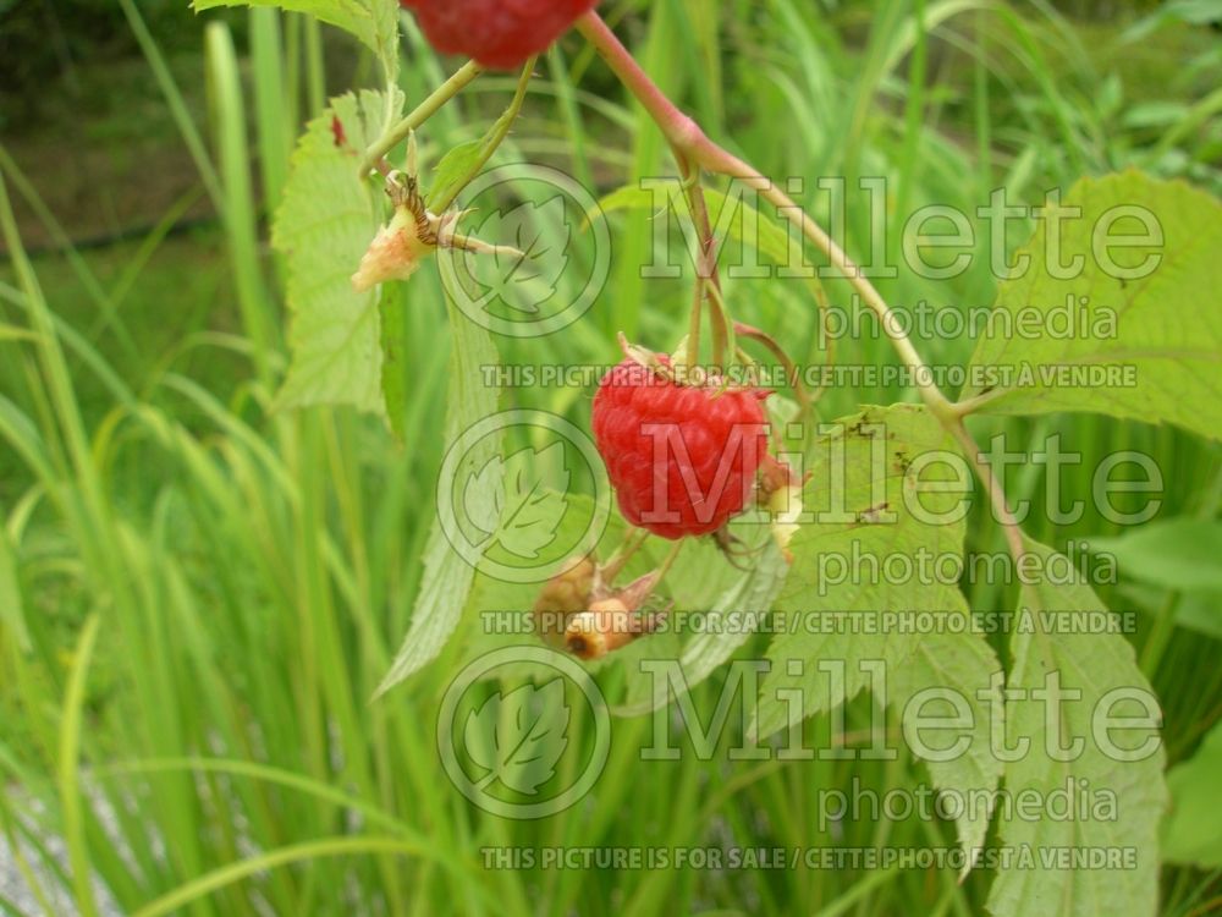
The small green leaflet @ [477, 500] and the raspberry plant stem @ [815, 235]: distance? Use a full sentence. Between the small green leaflet @ [477, 500] and the raspberry plant stem @ [815, 235], the distance is 1.9in.
What's the distance to the raspberry plant stem @ [815, 235] from the camera position? Use a full sentence. The raspberry plant stem @ [815, 235] sits 7.5in from the camera.
What's the camera depth reading for the small green leaflet @ [477, 500]? Use a full sentence. The distance from the camera to the small green leaflet @ [477, 500] is 7.8in.
